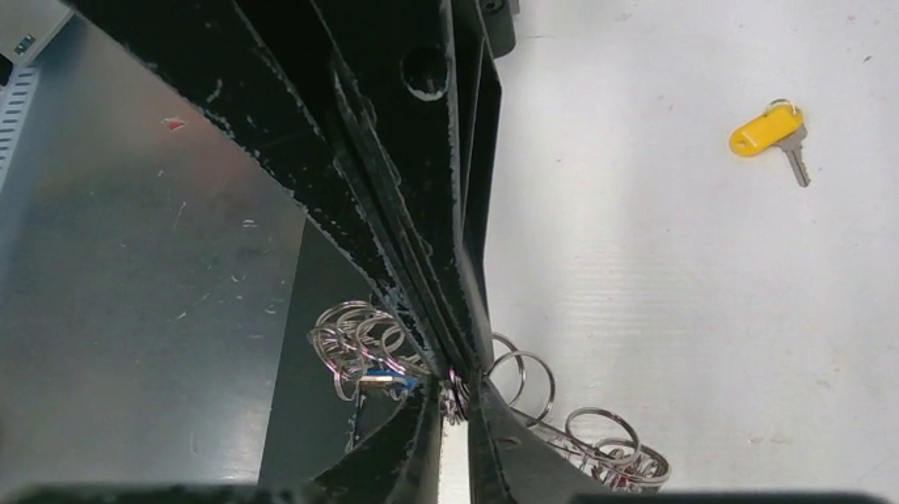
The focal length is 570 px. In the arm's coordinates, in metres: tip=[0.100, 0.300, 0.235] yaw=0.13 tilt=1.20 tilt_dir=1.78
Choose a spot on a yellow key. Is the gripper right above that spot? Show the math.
Yellow key: pixel (758, 136)
Where the gripper would land: (536, 453)
Gap right in the image: about 0.157 m
Gap up in the image: about 0.199 m
Image right, in the arm's axes = (cos(yaw), sin(yaw)) = (cos(0.13), sin(0.13)) = (0.992, 0.130)
Image up, in the arm's axes = (-sin(yaw), cos(yaw)) = (-0.130, 0.992)
Move = gap right * image right + gap up * image up = 0.157 * (0.992, 0.130) + 0.199 * (-0.130, 0.992) = (0.130, 0.218) m
Target = tip + move = (0.100, 0.300) + (0.130, 0.218) = (0.230, 0.518) m
Distance to move = sqrt(0.130^2 + 0.218^2) = 0.254 m
Lined up (within 0.02 m)? 0.254 >= 0.02, so no
